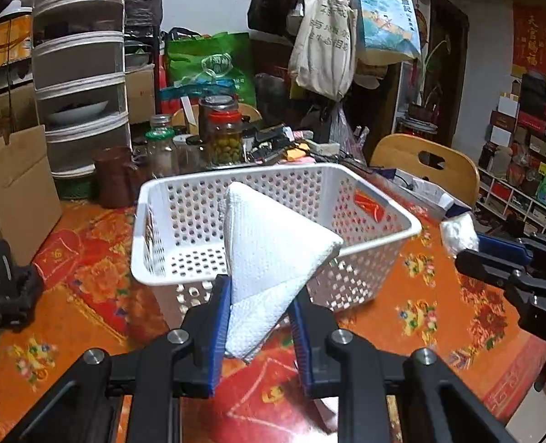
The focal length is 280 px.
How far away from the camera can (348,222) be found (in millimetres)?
479

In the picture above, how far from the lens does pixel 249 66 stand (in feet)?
4.064

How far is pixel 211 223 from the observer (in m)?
0.475

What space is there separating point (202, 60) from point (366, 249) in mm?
1178

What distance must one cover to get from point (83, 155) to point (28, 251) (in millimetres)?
296

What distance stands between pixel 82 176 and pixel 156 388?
71.0 centimetres

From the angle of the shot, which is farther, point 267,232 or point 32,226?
point 32,226

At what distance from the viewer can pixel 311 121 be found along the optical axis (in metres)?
1.308

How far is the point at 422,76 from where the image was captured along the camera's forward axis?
2.279 metres

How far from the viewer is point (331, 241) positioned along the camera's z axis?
0.122 metres

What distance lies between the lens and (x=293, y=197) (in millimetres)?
506

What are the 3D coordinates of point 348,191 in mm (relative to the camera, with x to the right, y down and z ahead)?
(131, -52, 474)

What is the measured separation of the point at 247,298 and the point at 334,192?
1.374 feet

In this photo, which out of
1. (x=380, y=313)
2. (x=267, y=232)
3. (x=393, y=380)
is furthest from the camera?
(x=380, y=313)

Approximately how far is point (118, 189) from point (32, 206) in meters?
0.213

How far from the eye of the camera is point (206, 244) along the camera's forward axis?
482mm

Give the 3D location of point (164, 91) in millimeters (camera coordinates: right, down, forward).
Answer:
(-470, -568, 1067)

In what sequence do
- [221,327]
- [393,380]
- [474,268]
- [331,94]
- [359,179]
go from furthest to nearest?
1. [331,94]
2. [359,179]
3. [474,268]
4. [221,327]
5. [393,380]

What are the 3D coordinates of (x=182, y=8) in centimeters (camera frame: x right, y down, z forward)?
(-46.8, -113.8, 112.1)

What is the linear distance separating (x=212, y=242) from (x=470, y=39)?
4.124 meters

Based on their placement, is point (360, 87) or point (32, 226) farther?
point (360, 87)

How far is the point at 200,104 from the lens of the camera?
762mm

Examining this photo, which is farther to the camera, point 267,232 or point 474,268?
point 474,268
